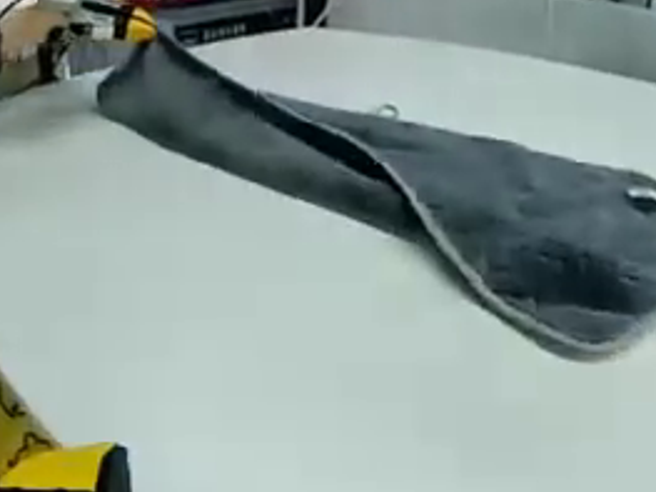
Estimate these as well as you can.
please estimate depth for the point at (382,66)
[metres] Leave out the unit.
0.948
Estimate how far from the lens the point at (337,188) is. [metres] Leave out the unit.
0.441
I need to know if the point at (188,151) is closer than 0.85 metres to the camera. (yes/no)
yes
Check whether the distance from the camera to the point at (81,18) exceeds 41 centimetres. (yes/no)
yes
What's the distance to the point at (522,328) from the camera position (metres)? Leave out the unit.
0.293
